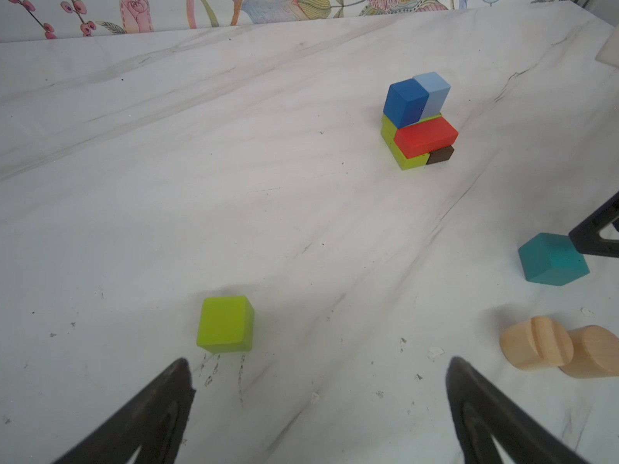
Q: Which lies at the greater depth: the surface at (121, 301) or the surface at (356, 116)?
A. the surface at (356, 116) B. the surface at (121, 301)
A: A.
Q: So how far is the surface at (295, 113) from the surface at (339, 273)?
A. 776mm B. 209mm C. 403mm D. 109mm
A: B.
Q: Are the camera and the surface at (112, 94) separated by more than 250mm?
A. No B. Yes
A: B.
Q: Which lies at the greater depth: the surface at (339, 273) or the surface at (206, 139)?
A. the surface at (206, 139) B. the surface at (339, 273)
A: A.
